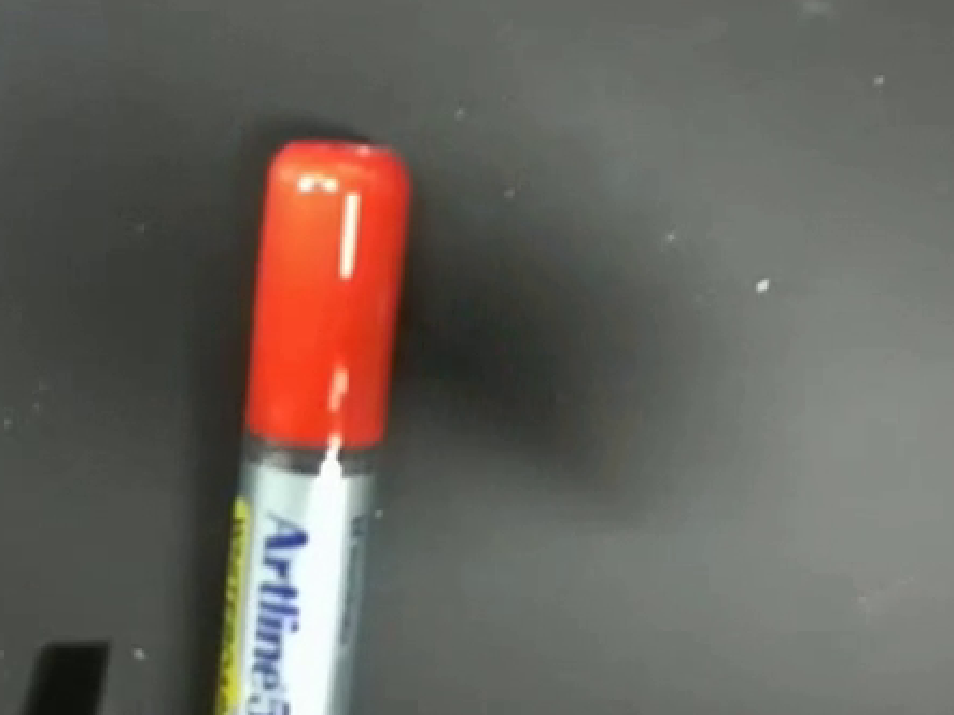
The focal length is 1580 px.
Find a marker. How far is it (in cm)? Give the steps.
Location: (337, 184)
Edge pixels: (231, 549), (360, 563)
Size in pixels = sqrt((360 - 231)^2 + (563 - 549)^2) = 130 px
Physical size: about 1.7 cm
Distance = focal length * physical size / size in pixels = 1580 * 1.7 / 130 = 20.7 cm
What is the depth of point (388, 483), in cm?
21.9
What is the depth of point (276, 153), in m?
0.203
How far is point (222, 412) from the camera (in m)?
0.213
